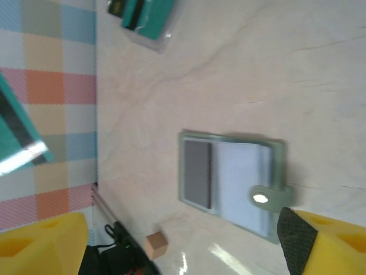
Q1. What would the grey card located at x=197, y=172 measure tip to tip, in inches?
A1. 3.3 inches

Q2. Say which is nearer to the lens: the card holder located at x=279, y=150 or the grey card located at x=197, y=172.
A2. the card holder

